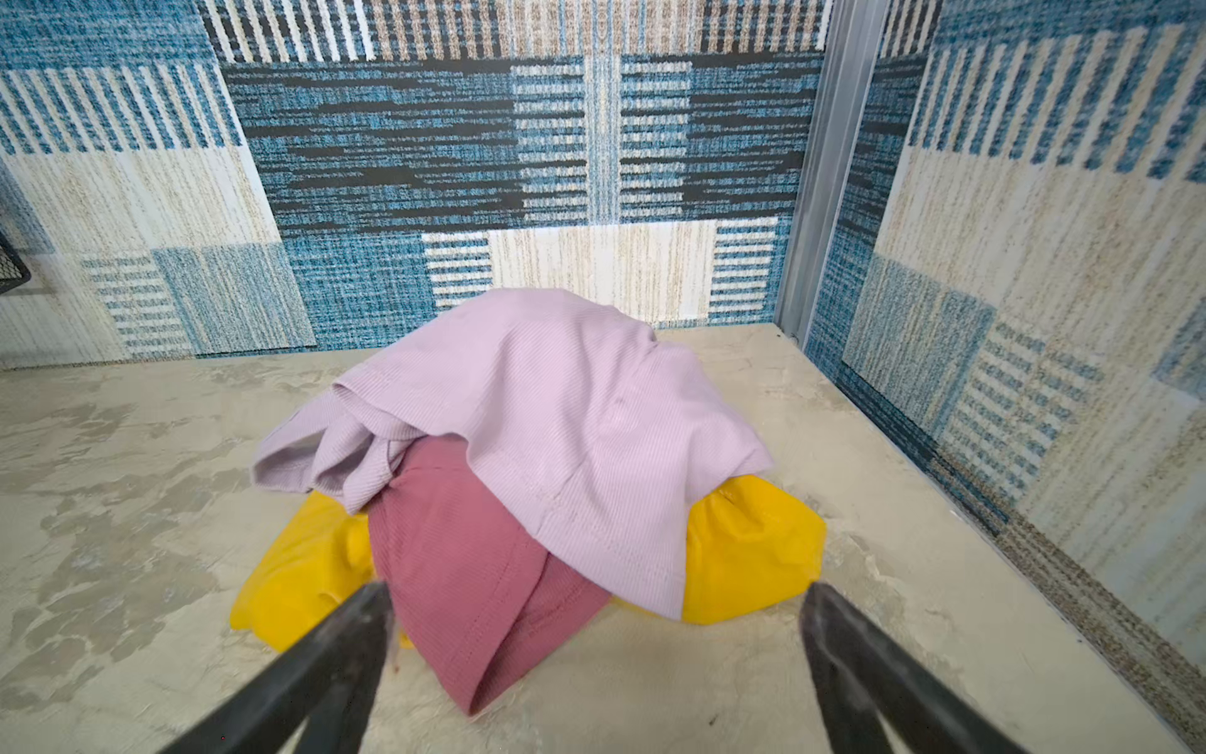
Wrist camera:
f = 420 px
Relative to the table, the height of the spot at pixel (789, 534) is 4.1 cm.
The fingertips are 12.5 cm off the table.
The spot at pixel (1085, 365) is 8.8 cm above the table.
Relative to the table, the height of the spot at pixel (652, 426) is 8.7 cm.
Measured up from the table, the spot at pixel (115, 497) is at 0.0 cm.
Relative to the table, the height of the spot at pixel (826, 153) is 16.7 cm.
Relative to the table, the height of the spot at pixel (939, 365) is 3.9 cm.
